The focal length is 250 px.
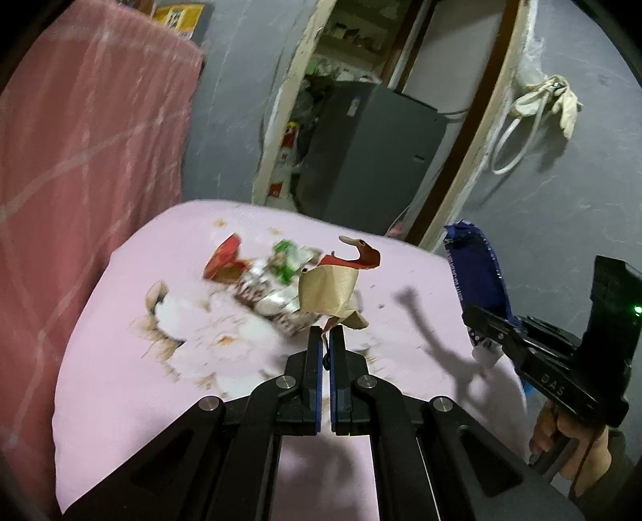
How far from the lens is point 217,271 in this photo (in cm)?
19.2

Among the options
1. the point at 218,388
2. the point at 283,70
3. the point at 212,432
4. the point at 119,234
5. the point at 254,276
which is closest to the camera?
the point at 212,432

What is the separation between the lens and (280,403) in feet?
0.228

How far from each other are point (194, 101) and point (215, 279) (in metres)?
0.524

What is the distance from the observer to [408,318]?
0.244m

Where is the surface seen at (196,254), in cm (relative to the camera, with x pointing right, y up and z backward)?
(-12.0, 1.5, -21.2)

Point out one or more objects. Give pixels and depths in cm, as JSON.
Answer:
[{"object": "tan paper scrap", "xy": [327, 295], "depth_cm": 10.2}, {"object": "desk", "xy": [129, 361], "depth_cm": 11.7}]

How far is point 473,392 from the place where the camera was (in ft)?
0.593

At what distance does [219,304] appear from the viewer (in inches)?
7.07

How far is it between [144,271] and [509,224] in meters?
1.024

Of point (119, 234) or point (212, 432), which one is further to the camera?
point (119, 234)

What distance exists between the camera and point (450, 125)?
3.247 ft

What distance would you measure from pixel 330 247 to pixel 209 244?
14.9 centimetres

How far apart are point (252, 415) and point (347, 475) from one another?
0.100 meters

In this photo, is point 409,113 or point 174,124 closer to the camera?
point 174,124

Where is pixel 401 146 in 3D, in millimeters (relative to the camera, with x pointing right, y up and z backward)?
(375, 583, -1013)

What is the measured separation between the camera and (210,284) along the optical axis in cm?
19.2

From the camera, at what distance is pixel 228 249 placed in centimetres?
20.3
